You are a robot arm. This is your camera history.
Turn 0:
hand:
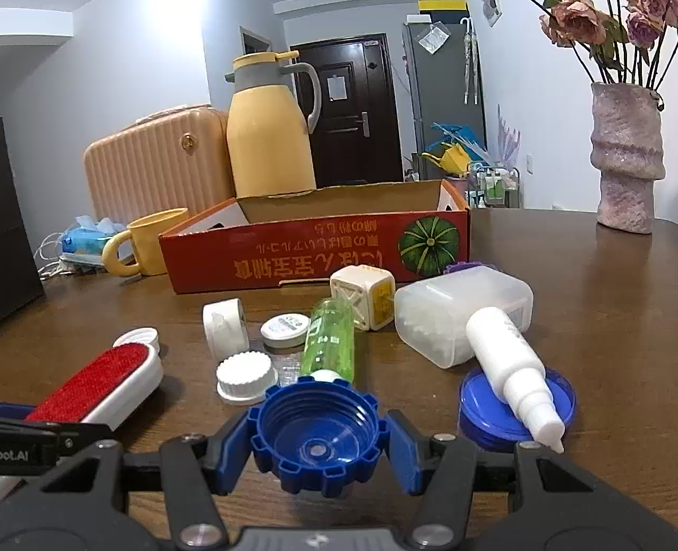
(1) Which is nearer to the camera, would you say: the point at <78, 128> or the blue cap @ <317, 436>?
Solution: blue cap @ <317, 436>
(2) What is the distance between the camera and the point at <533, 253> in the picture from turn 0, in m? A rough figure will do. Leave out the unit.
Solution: 0.44
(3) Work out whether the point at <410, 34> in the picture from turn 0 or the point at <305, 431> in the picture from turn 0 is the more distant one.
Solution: point at <410, 34> in the picture from turn 0
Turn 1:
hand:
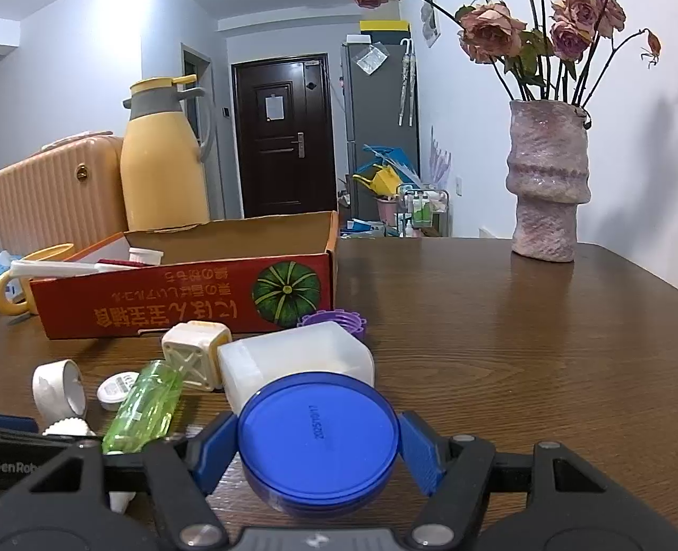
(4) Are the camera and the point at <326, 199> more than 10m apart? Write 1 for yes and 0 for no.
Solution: 0
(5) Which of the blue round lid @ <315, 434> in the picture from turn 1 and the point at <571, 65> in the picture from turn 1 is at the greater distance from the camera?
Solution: point at <571, 65> in the picture from turn 1
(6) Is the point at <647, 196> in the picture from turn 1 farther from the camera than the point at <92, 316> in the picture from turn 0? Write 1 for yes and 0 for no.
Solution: 1
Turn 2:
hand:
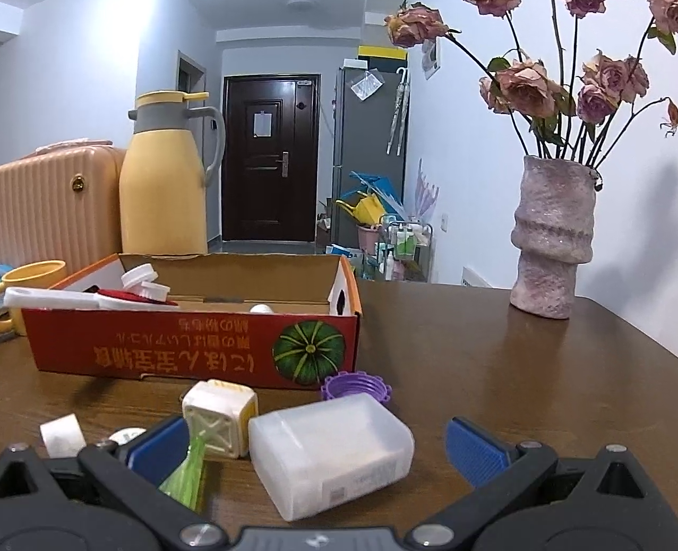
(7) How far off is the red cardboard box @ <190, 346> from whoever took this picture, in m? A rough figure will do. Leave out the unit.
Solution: 0.31
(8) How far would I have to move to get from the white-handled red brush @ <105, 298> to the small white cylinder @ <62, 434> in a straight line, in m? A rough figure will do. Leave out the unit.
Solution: 0.18
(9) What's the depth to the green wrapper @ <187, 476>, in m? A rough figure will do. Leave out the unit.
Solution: 0.18
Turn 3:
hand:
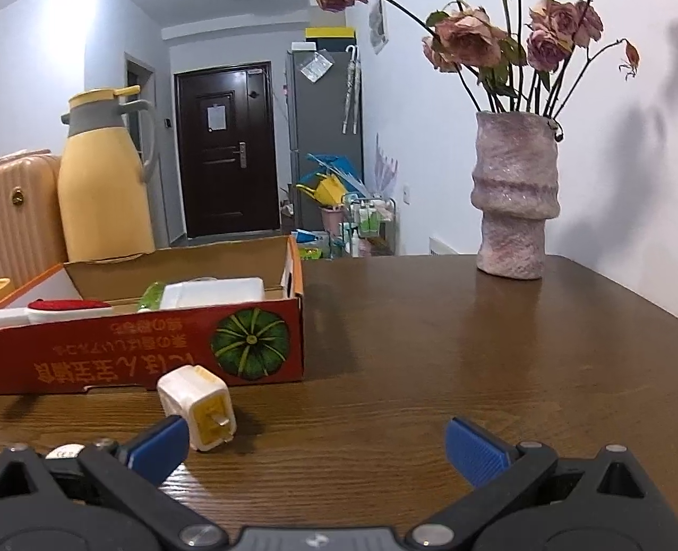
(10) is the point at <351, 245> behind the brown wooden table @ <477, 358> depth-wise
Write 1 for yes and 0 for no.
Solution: 1
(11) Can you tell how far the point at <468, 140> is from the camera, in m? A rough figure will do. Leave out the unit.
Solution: 1.17
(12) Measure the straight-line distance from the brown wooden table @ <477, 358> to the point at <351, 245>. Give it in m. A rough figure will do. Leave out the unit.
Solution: 1.86
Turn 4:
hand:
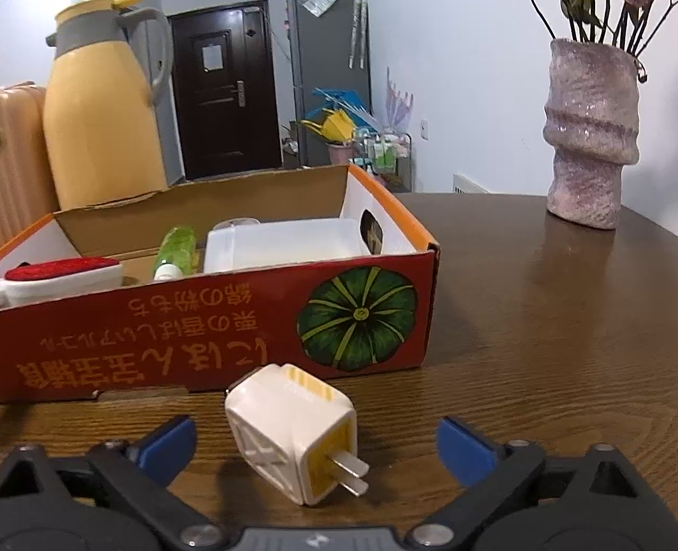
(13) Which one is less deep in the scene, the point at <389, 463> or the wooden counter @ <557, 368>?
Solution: point at <389, 463>
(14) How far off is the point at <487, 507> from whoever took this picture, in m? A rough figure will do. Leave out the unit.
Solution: 0.06
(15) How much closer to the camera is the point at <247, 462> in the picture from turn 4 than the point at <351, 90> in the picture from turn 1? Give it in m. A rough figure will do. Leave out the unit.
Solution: 2.71
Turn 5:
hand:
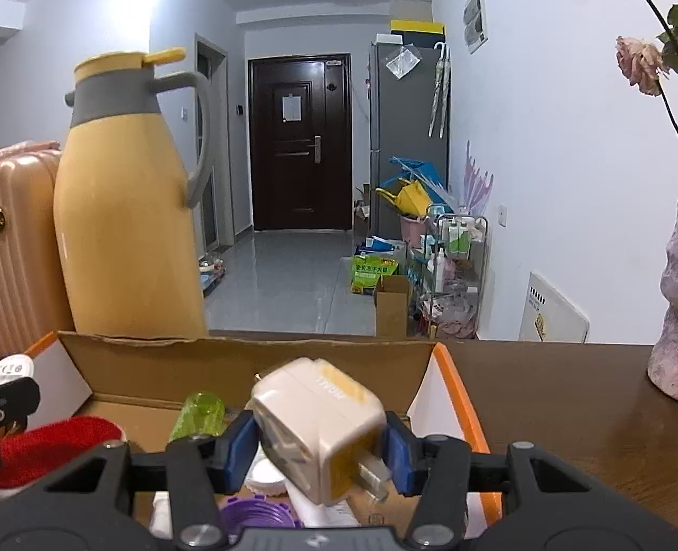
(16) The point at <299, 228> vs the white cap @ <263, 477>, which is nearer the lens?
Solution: white cap @ <263, 477>
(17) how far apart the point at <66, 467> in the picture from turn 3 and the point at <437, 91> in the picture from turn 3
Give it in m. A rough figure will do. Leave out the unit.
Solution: 1.56
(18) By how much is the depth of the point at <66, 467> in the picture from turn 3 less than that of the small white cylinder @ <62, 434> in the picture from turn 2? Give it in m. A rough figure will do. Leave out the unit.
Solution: 0.11
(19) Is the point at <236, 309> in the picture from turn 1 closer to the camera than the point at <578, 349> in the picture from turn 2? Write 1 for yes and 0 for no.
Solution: 1
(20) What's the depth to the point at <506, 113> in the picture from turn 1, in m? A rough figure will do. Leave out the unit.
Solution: 1.18
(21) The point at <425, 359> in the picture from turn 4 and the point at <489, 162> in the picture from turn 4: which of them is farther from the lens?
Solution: point at <489, 162> in the picture from turn 4
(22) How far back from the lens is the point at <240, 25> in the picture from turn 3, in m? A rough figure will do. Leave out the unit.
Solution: 3.82
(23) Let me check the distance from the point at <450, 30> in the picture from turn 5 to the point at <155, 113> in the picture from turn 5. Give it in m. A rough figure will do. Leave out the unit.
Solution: 2.75
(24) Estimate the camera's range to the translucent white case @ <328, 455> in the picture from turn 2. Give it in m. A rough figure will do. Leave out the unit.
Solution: 0.19
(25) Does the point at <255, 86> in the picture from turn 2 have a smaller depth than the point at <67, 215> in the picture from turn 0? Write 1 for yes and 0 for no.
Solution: 0
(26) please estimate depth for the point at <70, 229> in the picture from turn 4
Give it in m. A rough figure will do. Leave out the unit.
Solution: 0.35
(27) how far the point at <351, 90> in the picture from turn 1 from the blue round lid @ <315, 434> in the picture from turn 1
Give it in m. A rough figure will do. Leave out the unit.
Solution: 3.12
